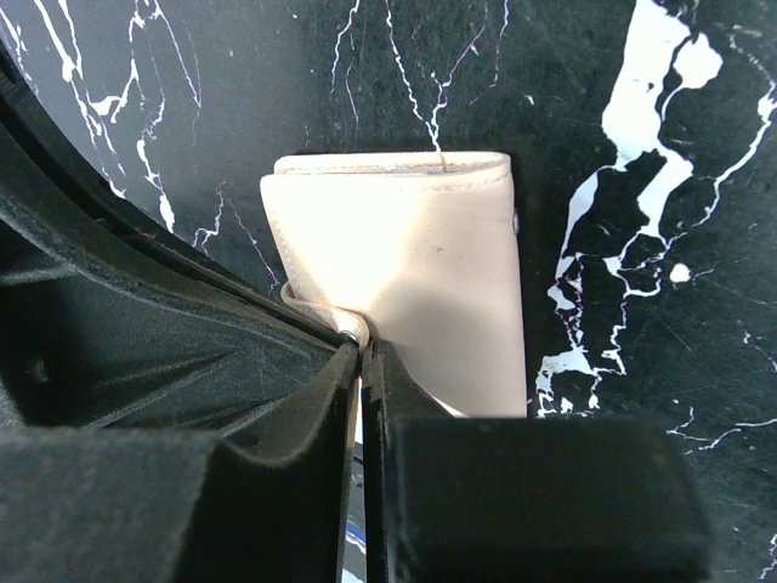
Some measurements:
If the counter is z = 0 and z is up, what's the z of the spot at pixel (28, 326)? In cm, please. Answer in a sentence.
Measured up from the counter, the spot at pixel (28, 326) is at 8.4 centimetres.

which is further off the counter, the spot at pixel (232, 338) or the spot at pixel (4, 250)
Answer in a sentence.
Of the spot at pixel (232, 338) and the spot at pixel (4, 250), the spot at pixel (4, 250) is higher.

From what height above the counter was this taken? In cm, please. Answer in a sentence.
The camera is 11.0 centimetres above the counter.

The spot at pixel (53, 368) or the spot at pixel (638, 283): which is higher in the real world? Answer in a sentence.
Of the spot at pixel (53, 368) and the spot at pixel (638, 283), the spot at pixel (53, 368) is higher.

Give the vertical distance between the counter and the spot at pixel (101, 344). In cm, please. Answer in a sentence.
Relative to the counter, the height of the spot at pixel (101, 344) is 7.5 centimetres.

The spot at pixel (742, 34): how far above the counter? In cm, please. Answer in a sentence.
Relative to the counter, the height of the spot at pixel (742, 34) is 0.0 centimetres.

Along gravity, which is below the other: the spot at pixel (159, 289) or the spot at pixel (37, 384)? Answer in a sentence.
Of the spot at pixel (159, 289) and the spot at pixel (37, 384), the spot at pixel (159, 289) is lower.

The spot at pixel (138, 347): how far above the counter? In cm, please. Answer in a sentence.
Measured up from the counter, the spot at pixel (138, 347) is at 6.9 centimetres.

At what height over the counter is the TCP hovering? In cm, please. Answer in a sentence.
To bring its tips level with the counter, the hand must descend 1.9 centimetres.

